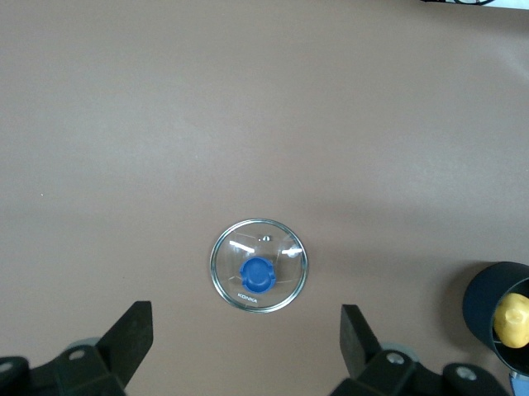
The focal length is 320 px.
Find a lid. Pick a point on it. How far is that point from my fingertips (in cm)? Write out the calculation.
Where the fingertips would meet: at (246, 322), depth: about 16.4 cm
Lid: at (259, 264), depth: about 52.4 cm
Forward = object depth - fingertip depth = 52.4 - 16.4 = 36.0 cm
Right of the fingertips: about -0.1 cm
Down from the fingertips: about 4.1 cm
Distance = sqrt(forward^2 + right^2 + down^2) = sqrt(36.0^2 + (-0.1)^2 + 4.1^2) = 36.2 cm
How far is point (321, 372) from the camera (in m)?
0.590
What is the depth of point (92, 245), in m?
0.572
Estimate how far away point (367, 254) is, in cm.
57.1
